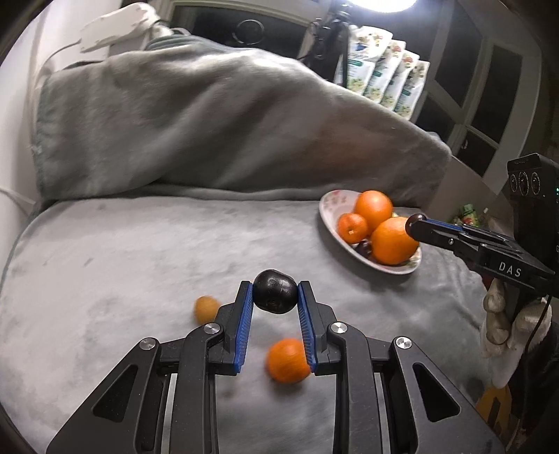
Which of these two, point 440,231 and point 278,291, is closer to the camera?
point 278,291

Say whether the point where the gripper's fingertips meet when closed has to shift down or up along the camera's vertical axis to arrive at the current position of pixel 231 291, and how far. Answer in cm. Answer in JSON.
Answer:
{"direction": "down", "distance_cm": 2.2}

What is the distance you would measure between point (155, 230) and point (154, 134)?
0.116m

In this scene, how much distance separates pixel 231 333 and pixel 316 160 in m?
0.290

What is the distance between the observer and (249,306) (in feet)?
0.342

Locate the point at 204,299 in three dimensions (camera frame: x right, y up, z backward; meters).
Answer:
(-0.059, -0.056, -0.166)

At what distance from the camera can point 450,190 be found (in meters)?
0.513

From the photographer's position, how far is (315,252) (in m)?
0.267

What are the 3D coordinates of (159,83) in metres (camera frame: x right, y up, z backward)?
(-0.126, 0.162, -0.167)

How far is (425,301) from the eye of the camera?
241 mm

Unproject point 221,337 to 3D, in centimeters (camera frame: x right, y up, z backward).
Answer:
(-2.1, -4.2, -7.6)

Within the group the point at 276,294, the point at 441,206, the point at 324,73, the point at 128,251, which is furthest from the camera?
the point at 441,206

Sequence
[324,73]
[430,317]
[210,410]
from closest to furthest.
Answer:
[210,410]
[430,317]
[324,73]

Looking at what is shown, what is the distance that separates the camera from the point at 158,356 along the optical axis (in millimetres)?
61

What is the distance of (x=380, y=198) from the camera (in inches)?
11.59

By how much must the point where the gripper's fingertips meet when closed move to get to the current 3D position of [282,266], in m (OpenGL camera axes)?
(0.008, -0.003, -0.106)

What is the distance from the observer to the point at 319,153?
0.996ft

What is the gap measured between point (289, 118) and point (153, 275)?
249mm

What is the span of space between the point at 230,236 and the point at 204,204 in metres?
0.069

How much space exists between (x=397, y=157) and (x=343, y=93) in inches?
7.23

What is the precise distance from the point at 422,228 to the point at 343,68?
0.331 m

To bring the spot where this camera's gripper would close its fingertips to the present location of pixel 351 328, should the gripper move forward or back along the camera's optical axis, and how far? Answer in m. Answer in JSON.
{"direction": "back", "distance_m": 0.054}

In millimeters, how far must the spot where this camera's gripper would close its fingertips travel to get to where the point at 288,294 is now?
21

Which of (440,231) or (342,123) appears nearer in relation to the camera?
(440,231)

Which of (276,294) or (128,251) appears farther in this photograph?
(128,251)

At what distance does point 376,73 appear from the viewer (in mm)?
393

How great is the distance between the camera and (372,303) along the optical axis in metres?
0.225
